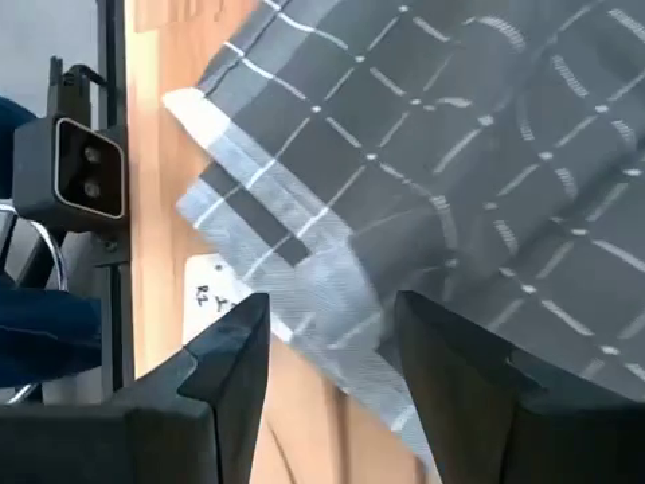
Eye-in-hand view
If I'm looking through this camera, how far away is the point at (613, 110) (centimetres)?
around 17.8cm

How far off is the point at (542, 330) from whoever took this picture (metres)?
around 0.175m

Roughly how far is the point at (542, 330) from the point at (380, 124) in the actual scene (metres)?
around 0.110m

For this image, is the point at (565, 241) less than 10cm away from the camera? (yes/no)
no

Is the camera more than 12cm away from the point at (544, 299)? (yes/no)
yes

